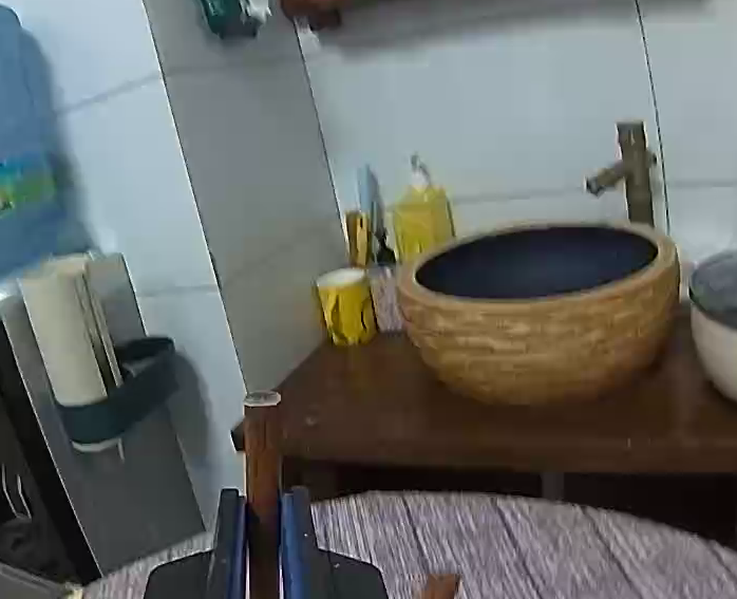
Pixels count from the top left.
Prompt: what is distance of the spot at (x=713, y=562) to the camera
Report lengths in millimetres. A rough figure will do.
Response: Looking through the camera, the spot at (x=713, y=562) is about 456 mm away.

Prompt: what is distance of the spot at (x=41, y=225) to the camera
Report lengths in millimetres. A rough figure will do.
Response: Looking through the camera, the spot at (x=41, y=225) is about 805 mm away.

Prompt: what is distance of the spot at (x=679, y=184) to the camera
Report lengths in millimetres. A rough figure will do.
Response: Looking through the camera, the spot at (x=679, y=184) is about 951 mm away.

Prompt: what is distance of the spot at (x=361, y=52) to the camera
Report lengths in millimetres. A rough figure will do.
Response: Looking through the camera, the spot at (x=361, y=52) is about 1069 mm away.

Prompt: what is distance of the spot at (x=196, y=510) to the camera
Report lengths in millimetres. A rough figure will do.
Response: Looking through the camera, the spot at (x=196, y=510) is about 1031 mm away.

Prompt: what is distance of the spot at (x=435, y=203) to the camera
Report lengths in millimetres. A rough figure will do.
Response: Looking through the camera, the spot at (x=435, y=203) is about 1070 mm away.

